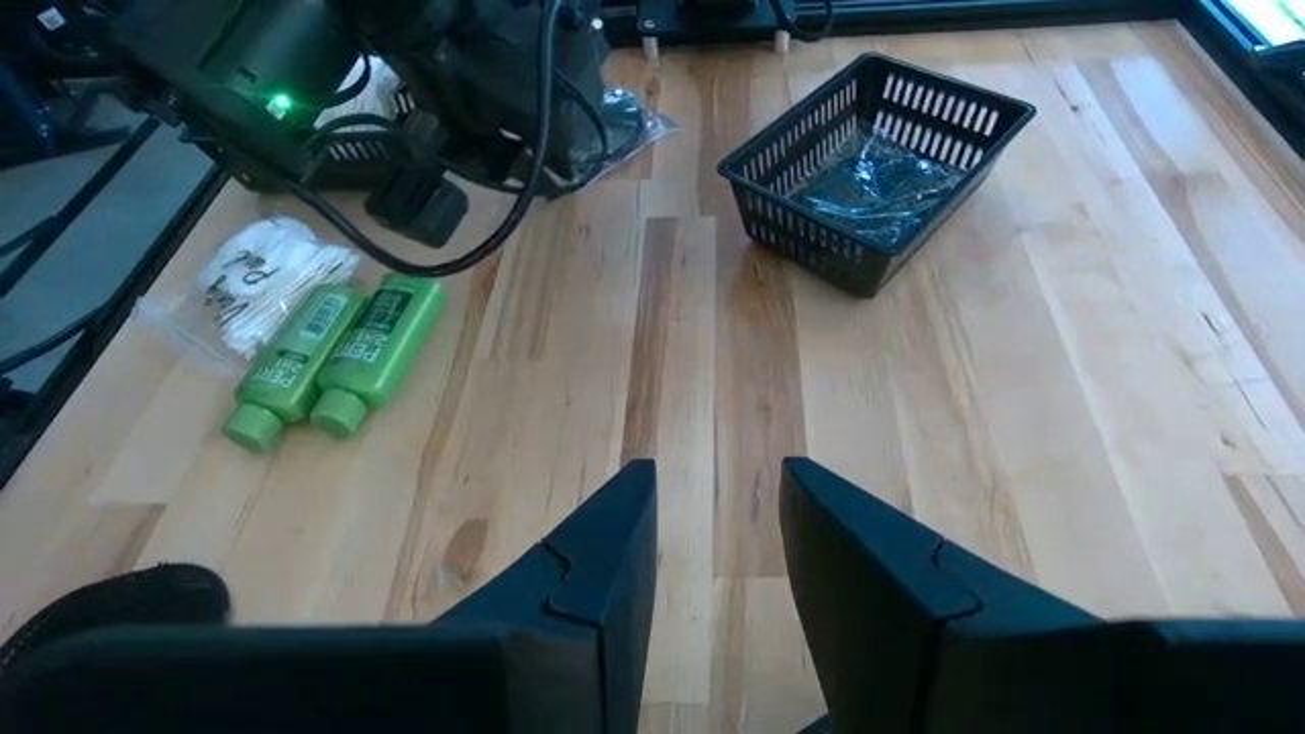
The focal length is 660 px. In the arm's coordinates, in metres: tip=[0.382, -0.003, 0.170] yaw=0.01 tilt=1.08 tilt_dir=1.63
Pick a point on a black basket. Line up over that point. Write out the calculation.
Black basket: at (953, 121)
Spot straight below the gripper: (739, 730)
Gap right in the image ≈ 0.152 m
Gap up in the image ≈ 0.320 m
Image right, in the arm's axes = (cos(yaw), sin(yaw)) = (cos(0.01), sin(0.01)) = (1.000, 0.010)
Image up, in the arm's axes = (-sin(yaw), cos(yaw)) = (-0.010, 1.000)
Move = gap right × image right + gap up × image up = 0.152 × (1.000, 0.010) + 0.320 × (-0.010, 1.000) = (0.149, 0.322) m
Goal = tip + move = (0.382, -0.003) + (0.149, 0.322) = (0.531, 0.319) m
Length of the move = √(0.149² + 0.322²) = 0.355 m
Lined up already (within 0.02 m)? 0.355 ≥ 0.02, so no
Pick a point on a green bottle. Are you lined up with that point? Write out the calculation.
Green bottle: at (359, 378)
Spot straight below the gripper: (739, 730)
Gap right in the image ≈ -0.177 m
Gap up in the image ≈ 0.152 m
Image right, in the arm's axes = (cos(yaw), sin(yaw)) = (cos(0.01), sin(0.01)) = (1.000, 0.010)
Image up, in the arm's axes = (-sin(yaw), cos(yaw)) = (-0.010, 1.000)
Move = gap right × image right + gap up × image up = -0.177 × (1.000, 0.010) + 0.152 × (-0.010, 1.000) = (-0.179, 0.150) m
Goal = tip + move = (0.382, -0.003) + (-0.179, 0.150) = (0.203, 0.147) m
Length of the move = √((-0.179)² + 0.150²) = 0.234 m
Lined up (within 0.02 m)? 0.234 ≥ 0.02, so no
